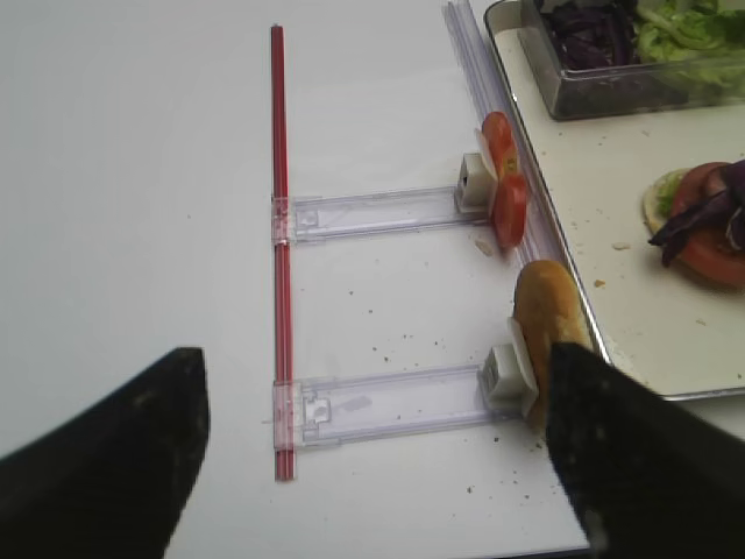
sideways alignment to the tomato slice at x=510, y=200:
85 millimetres right
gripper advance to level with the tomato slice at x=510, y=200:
234 millimetres
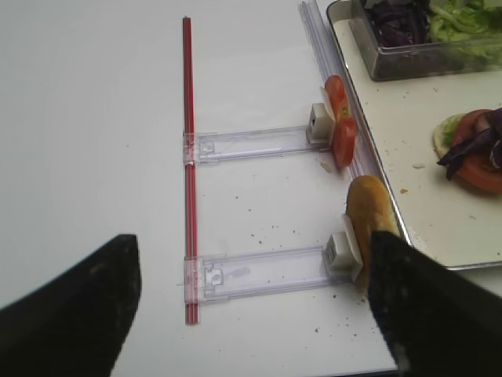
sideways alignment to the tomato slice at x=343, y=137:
85 millimetres right
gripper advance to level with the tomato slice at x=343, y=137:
233 millimetres
